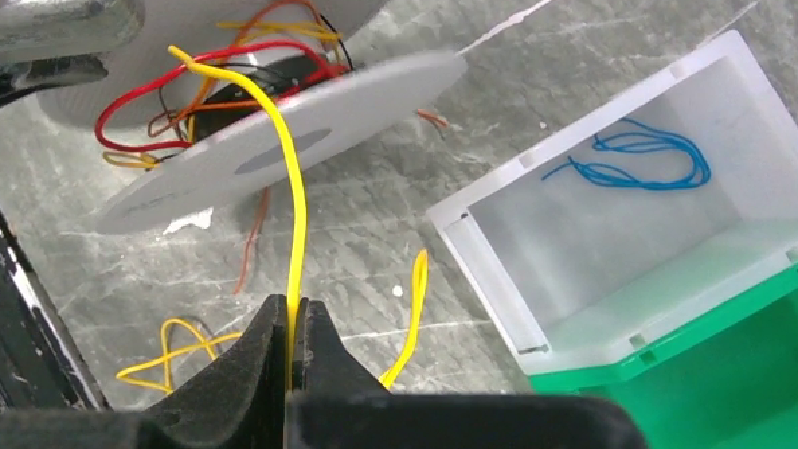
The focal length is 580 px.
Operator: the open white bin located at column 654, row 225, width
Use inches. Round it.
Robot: The open white bin located at column 654, row 225: about 5 in.
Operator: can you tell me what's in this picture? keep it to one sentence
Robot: a dark gripper holds a yellow wire over a grey surface, with a spool-like white object full of colourful wires on one side and a white bin with a blue wire in it next to a green bin on the other.
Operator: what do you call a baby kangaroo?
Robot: a joey
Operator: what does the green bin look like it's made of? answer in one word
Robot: plastic
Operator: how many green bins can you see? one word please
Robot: one
